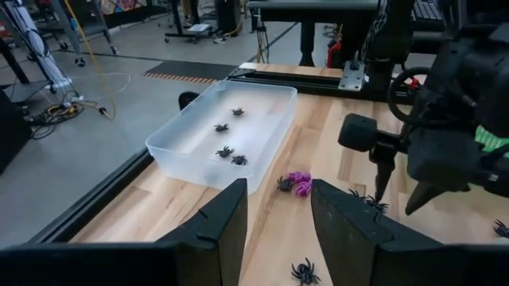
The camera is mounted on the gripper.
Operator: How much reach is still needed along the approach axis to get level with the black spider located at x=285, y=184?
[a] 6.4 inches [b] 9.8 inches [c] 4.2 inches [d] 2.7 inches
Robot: [b] 9.8 inches
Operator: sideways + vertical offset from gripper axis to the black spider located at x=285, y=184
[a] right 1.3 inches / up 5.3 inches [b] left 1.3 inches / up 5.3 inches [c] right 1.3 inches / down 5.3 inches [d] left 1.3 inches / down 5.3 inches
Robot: [c] right 1.3 inches / down 5.3 inches
